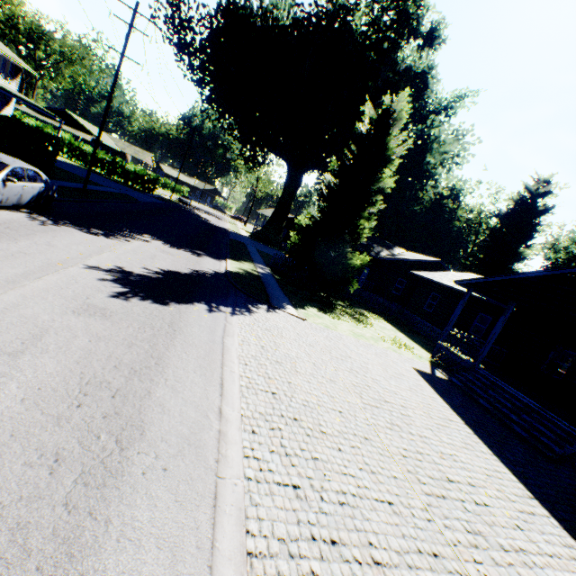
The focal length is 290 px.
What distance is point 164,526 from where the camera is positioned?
2.93 meters

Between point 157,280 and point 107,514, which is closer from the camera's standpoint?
point 107,514

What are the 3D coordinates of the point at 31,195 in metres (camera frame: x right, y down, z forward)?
(-9.43, -3.40, 10.61)

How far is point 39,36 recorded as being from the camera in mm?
66000

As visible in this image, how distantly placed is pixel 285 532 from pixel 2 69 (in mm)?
48290

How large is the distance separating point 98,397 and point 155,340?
207cm

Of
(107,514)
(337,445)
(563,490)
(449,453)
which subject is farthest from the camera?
(563,490)

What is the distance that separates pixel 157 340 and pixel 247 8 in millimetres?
39835

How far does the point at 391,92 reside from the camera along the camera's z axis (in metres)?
44.8

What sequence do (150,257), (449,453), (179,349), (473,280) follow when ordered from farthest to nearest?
1. (473,280)
2. (150,257)
3. (449,453)
4. (179,349)

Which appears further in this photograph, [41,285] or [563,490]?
[563,490]

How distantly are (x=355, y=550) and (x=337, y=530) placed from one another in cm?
27

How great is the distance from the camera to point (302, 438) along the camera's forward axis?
506 cm

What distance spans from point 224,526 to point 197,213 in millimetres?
47602

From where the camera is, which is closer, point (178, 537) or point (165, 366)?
point (178, 537)

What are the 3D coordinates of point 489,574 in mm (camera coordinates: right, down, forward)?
(2854, 4067, 4086)

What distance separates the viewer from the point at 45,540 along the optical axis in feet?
8.09

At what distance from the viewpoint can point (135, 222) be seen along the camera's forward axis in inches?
690

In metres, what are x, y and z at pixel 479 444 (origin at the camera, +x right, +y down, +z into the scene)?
(5.41, 4.42, 8.15)

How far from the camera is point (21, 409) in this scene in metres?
3.47

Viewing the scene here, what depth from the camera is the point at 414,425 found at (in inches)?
297

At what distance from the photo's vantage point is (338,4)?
1411 inches

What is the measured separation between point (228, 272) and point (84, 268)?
734 cm
